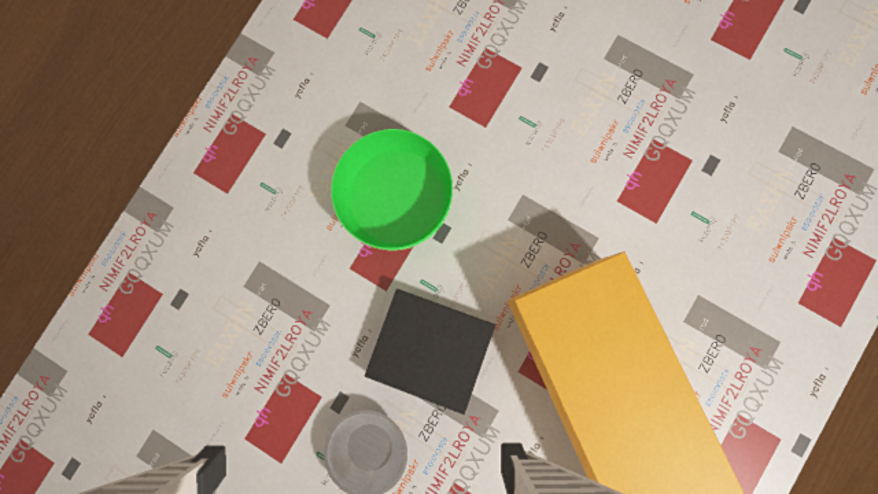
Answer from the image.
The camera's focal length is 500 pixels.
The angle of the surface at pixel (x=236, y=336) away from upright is 90 degrees.
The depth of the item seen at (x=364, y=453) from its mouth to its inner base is 0.020 meters.
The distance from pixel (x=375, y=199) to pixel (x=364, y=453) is 0.255 meters.
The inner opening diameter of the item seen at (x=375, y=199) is 0.116 meters.
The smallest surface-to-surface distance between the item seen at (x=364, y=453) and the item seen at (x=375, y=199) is 0.154 meters.
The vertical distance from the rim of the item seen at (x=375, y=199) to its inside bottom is 0.038 meters.
